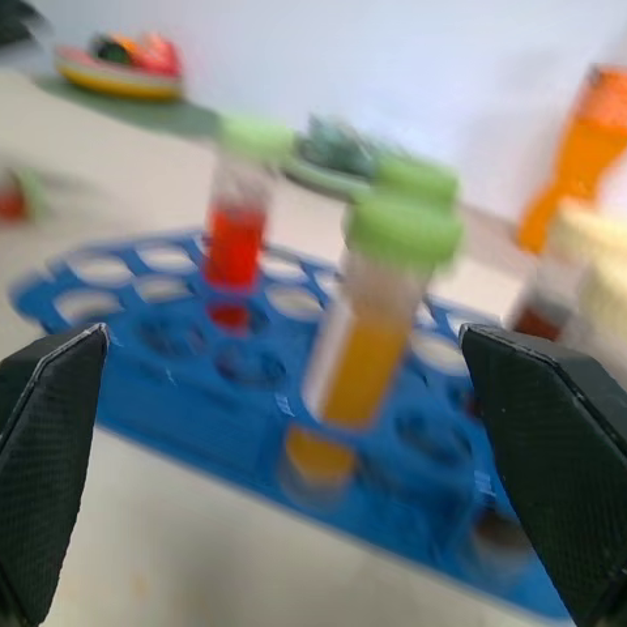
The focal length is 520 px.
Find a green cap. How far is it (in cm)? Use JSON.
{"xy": [402, 229], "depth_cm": 14.6}
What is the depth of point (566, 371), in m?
0.072
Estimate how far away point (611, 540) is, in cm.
6.2
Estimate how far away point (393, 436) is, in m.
0.181
